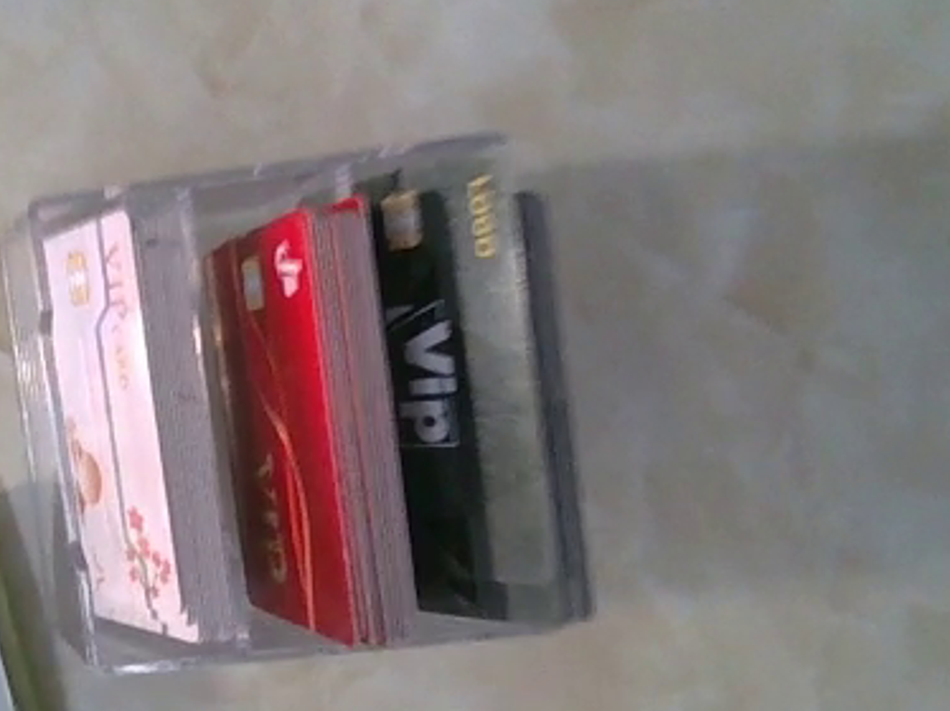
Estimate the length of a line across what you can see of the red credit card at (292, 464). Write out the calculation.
Physical size ≈ 8.4 cm
Edge pixels: (266, 225), (311, 629)
Size in pixels = √((311 − 266)² + (629 − 225)²) = 406 px
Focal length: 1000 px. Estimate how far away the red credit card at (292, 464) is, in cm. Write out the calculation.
Depth = focal length × physical size / size in pixels = 1000 × 8.4 / 406 = 20.7 cm
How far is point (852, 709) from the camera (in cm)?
27.9
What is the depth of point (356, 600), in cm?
19.7
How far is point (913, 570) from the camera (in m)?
0.279
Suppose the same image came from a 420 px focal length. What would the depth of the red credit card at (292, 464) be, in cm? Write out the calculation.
Depth = focal length × physical size / size in pixels = 420 × 8.4 / 406 = 8.7 cm
